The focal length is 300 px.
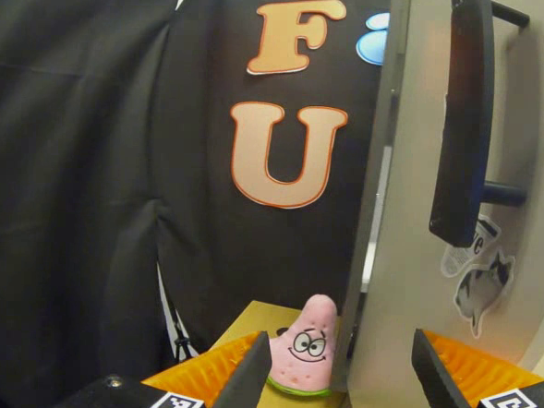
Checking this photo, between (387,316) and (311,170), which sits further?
(311,170)

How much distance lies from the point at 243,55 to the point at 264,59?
7.3 centimetres

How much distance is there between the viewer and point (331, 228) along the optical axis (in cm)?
76.0

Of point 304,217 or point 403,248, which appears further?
point 304,217

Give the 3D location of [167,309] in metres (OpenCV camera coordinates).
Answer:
(-0.376, 0.401, 0.914)

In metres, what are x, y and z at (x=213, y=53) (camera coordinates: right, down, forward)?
(-0.208, -0.515, 0.795)

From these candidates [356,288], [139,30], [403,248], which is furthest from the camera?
[139,30]

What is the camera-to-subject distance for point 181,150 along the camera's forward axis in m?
0.831

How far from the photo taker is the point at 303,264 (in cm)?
80.2

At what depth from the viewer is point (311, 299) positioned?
0.443 meters

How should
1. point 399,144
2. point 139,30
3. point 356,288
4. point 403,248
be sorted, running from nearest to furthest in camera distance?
point 403,248, point 399,144, point 356,288, point 139,30

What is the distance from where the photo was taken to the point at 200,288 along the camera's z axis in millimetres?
913

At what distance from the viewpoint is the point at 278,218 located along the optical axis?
0.800 metres

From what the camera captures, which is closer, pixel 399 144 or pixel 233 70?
pixel 399 144

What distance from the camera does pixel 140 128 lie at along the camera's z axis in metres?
0.766

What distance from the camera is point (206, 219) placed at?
870 millimetres

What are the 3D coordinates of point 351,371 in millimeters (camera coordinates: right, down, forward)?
(88, 251, 320)

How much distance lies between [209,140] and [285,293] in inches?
21.51

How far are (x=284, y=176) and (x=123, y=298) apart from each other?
61.8 centimetres

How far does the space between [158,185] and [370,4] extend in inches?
33.62

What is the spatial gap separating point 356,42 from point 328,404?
942mm

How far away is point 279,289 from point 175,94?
2.363 feet

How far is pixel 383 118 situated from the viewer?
0.889 feet
